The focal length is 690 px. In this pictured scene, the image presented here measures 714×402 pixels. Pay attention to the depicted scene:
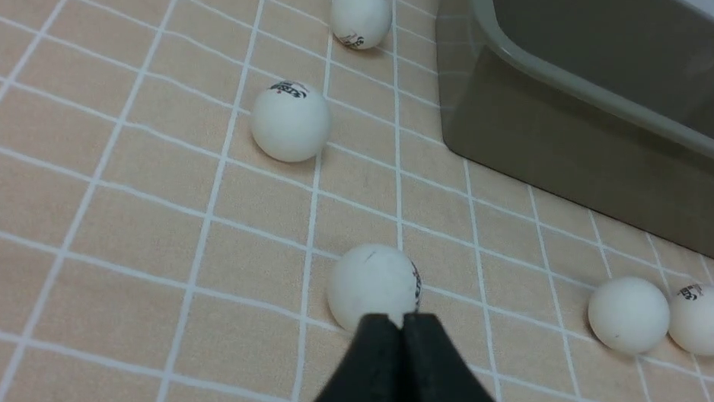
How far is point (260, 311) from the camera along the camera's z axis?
0.281m

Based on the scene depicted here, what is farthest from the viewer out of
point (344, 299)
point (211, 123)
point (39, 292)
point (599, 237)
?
point (599, 237)

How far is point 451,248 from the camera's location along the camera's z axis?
0.362 meters

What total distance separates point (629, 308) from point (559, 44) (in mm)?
284

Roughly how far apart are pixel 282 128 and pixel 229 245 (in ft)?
0.203

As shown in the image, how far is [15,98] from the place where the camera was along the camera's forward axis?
298 millimetres

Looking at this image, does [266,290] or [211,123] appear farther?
[211,123]

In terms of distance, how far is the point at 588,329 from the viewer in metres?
0.368

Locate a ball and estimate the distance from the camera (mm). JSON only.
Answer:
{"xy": [373, 285], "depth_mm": 275}

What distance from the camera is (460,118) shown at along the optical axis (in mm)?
400

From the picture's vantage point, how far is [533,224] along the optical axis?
1.349 feet

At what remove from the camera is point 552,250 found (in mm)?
401

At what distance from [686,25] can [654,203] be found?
0.653 ft

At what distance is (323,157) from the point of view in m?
0.363

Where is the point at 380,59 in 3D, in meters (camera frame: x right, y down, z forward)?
(0.016, -0.094, 0.456)

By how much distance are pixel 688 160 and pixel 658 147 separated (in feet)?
0.072

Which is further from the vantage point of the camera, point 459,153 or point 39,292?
point 459,153

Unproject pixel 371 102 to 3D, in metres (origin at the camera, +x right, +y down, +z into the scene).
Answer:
(0.009, -0.060, 0.418)
